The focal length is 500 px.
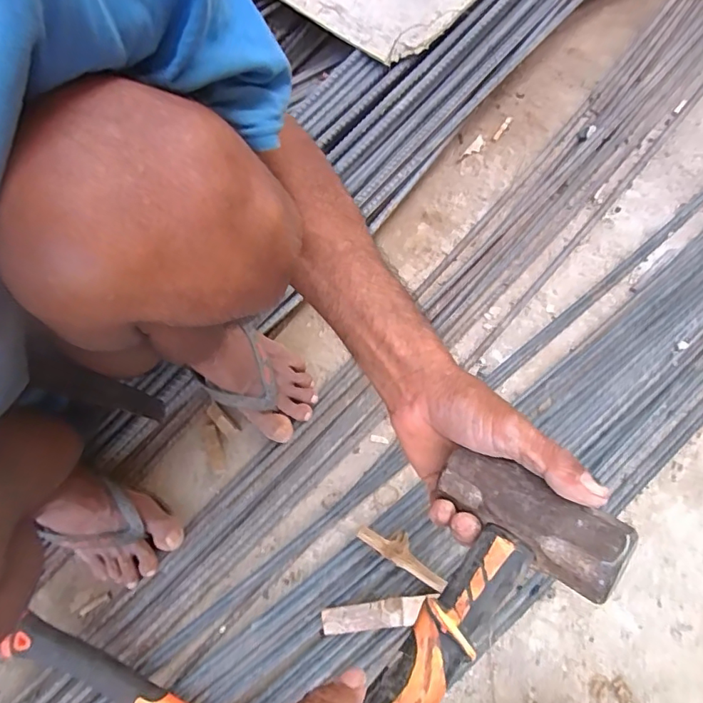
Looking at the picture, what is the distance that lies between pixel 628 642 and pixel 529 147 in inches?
26.08

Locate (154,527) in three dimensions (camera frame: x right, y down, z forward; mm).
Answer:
(-232, 207, 591)

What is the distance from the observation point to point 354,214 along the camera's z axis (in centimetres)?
36.9

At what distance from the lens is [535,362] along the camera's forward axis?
65.6 centimetres

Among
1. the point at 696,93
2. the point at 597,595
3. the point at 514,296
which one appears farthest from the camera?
the point at 696,93

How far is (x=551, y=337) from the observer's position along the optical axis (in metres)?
0.656

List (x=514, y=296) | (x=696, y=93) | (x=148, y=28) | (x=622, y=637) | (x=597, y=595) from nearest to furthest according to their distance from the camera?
(x=148, y=28)
(x=597, y=595)
(x=622, y=637)
(x=514, y=296)
(x=696, y=93)

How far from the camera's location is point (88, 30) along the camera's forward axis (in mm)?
167

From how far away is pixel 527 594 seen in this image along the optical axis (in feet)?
1.863

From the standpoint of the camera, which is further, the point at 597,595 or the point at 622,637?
the point at 622,637

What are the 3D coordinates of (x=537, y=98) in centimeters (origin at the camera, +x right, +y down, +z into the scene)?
(29.6, -40.2, 79.6)

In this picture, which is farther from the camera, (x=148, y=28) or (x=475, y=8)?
(x=475, y=8)

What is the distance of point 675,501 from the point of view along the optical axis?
59.2 cm

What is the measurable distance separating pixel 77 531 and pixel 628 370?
2.244 feet

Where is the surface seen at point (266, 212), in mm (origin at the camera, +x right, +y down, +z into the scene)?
(-37, -60, 216)

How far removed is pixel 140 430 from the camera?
2.081 feet

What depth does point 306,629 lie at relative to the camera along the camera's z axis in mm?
561

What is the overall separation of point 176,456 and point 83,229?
52.5 centimetres

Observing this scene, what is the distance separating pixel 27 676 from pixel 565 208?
910mm

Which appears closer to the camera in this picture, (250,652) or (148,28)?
(148,28)

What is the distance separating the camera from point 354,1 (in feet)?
2.394

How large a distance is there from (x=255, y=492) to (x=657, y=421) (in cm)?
50.0

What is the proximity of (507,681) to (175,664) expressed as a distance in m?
0.376
